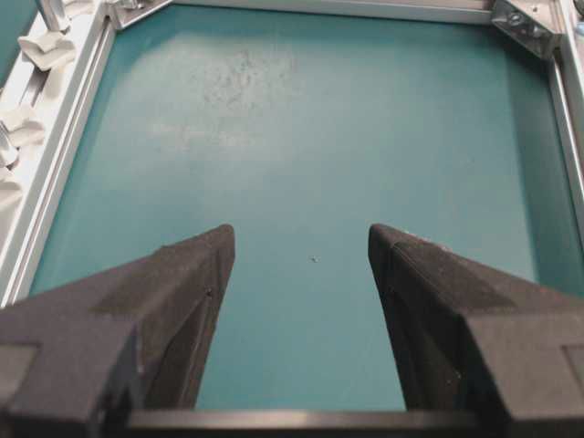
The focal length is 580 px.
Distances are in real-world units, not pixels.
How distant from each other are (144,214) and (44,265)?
0.157 feet

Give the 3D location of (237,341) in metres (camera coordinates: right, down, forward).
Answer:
(-0.018, 0.051, 0.235)

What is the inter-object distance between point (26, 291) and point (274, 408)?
11.0cm

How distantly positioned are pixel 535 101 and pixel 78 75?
232mm

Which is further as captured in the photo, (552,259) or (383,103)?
(383,103)

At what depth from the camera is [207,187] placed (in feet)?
0.893

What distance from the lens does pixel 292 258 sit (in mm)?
255

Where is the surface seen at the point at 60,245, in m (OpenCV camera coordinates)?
(-0.097, 0.013, 0.254)

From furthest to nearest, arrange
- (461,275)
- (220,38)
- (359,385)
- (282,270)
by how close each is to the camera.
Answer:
(220,38)
(282,270)
(359,385)
(461,275)

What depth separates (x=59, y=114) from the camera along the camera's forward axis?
0.255 m

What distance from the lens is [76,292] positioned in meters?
0.102

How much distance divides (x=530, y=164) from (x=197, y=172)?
163mm

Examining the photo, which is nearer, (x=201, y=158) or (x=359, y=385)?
(x=359, y=385)

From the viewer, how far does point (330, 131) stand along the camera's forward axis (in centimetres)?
29.2

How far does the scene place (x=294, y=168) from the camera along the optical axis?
0.918 feet

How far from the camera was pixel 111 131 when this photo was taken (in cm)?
28.7

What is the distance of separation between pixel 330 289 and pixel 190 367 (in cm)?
12.7

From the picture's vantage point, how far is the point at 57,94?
0.260 m

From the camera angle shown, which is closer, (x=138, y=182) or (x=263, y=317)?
(x=263, y=317)

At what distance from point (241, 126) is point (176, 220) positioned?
2.43 inches

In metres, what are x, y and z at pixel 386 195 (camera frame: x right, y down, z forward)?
(0.049, -0.009, 0.274)

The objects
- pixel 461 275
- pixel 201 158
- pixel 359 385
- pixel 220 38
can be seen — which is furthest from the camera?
pixel 220 38

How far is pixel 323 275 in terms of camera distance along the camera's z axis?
25.1cm
